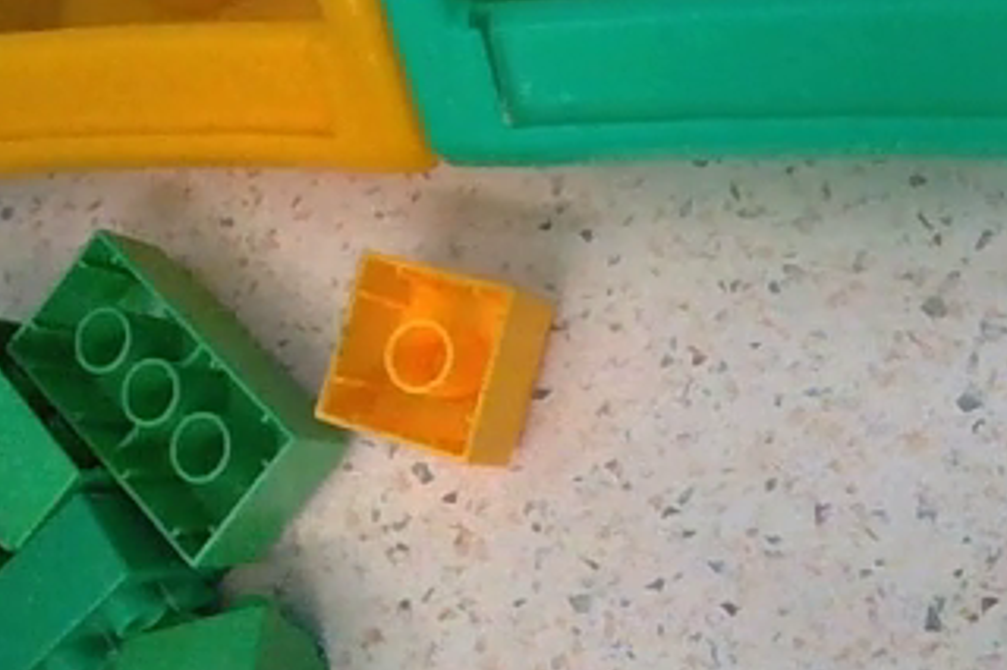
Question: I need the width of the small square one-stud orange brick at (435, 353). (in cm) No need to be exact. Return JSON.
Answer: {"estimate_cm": 4}

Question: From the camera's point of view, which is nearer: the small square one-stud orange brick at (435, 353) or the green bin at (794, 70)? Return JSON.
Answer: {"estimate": "green bin"}

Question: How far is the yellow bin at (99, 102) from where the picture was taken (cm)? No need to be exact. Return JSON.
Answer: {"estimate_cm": 22}

